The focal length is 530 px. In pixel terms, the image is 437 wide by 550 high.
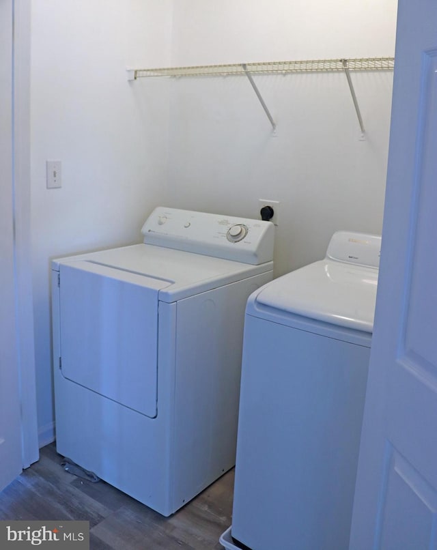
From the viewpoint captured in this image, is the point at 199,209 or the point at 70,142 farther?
the point at 199,209

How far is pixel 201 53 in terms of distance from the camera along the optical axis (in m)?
2.47

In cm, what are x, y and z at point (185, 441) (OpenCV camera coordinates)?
(-12, 61, 193)

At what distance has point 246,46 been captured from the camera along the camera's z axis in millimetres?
2320

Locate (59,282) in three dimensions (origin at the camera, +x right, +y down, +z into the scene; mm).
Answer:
(-625, 31, 2068)

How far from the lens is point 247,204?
2.45 m

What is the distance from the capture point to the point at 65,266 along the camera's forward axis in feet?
6.69

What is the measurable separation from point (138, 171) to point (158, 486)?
143 centimetres

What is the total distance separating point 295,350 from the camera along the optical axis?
1539mm

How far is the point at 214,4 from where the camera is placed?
7.82 ft

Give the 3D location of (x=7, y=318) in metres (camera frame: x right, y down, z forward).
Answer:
(-0.79, 0.16, 1.98)

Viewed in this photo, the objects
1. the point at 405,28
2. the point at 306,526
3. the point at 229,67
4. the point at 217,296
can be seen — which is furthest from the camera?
the point at 229,67

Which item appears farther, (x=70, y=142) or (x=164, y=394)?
(x=70, y=142)

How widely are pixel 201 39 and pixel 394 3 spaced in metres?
0.90

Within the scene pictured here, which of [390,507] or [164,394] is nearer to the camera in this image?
[390,507]

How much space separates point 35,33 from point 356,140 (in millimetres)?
1293

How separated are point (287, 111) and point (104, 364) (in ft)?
4.26

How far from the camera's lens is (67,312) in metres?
2.06

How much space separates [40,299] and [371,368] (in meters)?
1.51

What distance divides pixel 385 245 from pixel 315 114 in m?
1.30

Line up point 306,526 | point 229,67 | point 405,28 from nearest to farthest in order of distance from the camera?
point 405,28 < point 306,526 < point 229,67

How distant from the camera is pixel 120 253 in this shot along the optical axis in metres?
2.27

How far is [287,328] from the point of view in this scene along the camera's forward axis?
1.54 meters
